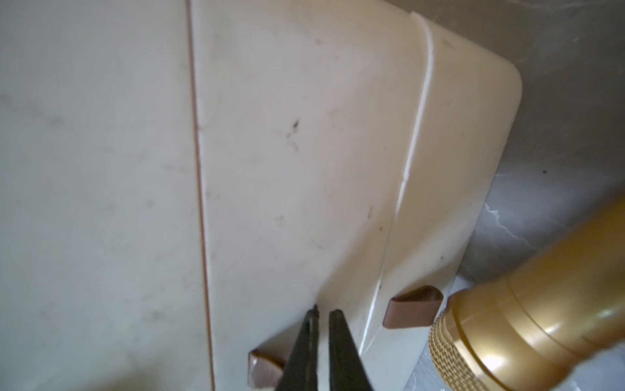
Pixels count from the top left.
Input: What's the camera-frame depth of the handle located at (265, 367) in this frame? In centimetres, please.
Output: I'd say 8 cm.
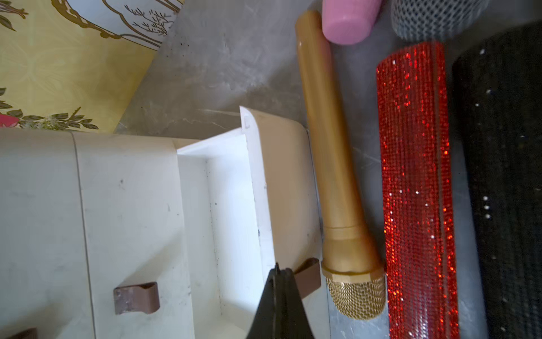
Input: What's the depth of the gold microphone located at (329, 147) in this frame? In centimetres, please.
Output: I'd say 16 cm.
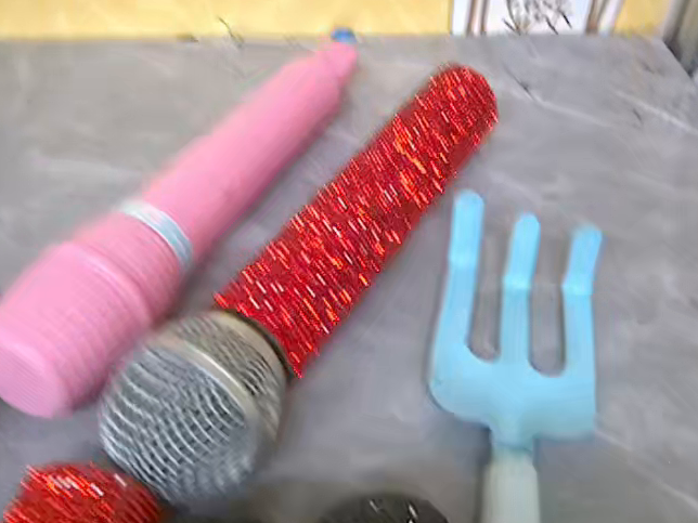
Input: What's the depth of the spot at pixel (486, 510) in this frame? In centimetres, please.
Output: I'd say 23 cm.
